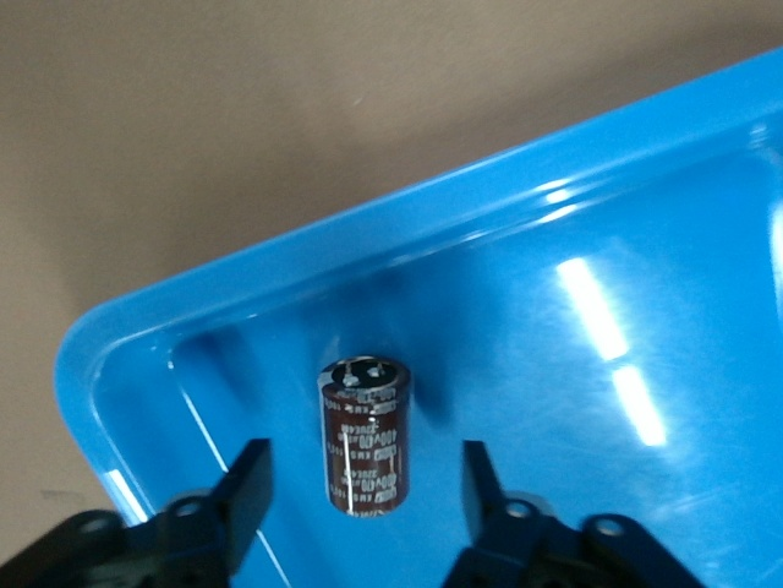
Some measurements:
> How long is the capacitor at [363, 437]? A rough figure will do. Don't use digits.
Fifty-one millimetres
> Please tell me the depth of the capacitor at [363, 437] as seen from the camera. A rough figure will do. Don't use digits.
One hundred forty-four millimetres
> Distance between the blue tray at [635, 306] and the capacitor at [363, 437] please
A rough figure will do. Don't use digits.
Ninety-six millimetres
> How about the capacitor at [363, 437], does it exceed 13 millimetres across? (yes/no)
Yes
